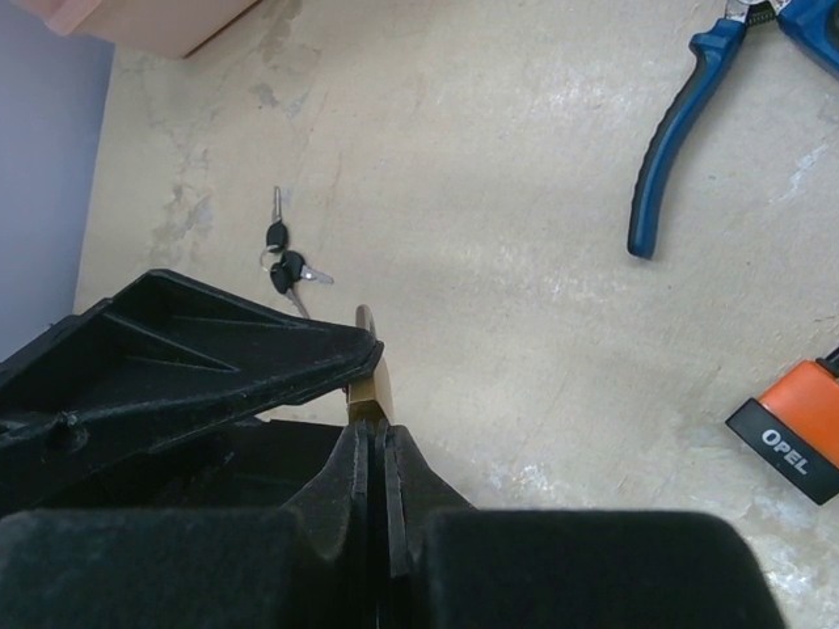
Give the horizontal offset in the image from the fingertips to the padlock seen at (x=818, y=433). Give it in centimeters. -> Right by 17.4 centimeters.
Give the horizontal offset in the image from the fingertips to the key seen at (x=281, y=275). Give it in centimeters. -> Left by 7.9 centimeters.
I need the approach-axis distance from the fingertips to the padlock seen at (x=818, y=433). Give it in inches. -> About 1.5 inches.
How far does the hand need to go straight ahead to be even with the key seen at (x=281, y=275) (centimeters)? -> About 24.5 centimeters.
